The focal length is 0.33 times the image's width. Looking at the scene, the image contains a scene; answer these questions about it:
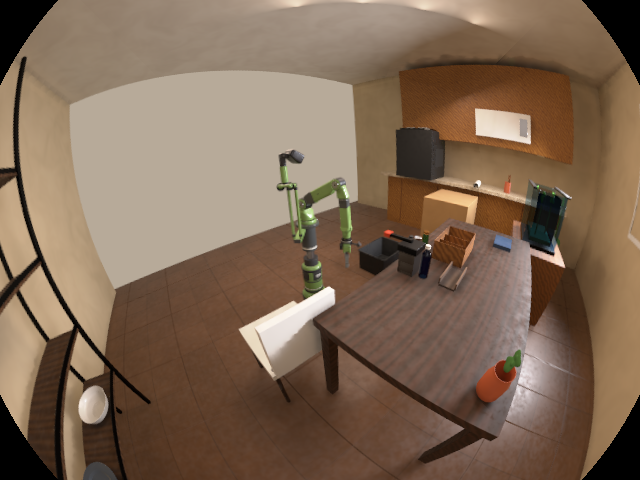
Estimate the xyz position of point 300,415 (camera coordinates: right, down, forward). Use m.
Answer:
(-0.126, 1.134, 1.054)

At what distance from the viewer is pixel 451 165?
125.55 inches

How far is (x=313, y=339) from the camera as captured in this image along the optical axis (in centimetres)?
99.1

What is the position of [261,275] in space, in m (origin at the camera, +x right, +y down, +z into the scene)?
(-0.741, 0.450, 2.621)

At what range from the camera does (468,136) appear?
2371 millimetres

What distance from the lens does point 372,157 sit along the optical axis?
4.489 meters

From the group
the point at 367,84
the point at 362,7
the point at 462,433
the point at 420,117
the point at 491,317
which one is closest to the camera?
the point at 462,433

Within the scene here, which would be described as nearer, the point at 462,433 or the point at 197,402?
the point at 462,433

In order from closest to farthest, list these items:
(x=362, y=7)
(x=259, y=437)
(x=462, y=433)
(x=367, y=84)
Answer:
1. (x=462, y=433)
2. (x=259, y=437)
3. (x=362, y=7)
4. (x=367, y=84)

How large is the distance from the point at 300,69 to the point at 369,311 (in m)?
3.944

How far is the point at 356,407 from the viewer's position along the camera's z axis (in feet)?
3.556

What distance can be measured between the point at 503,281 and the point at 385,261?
139.0 centimetres

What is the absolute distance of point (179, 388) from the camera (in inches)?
44.88

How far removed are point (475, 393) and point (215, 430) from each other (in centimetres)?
148.5

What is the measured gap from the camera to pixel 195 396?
1107 mm

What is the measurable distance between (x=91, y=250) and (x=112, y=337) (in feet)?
4.185

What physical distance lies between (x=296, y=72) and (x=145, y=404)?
16.282 ft

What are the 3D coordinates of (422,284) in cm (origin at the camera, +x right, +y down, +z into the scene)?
(55.5, 24.1, 105.2)

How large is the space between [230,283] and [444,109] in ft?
13.005

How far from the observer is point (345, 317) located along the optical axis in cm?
90.5

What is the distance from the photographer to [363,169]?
480.9 cm

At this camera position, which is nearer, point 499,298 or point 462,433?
point 462,433

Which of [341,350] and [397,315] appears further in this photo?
[341,350]
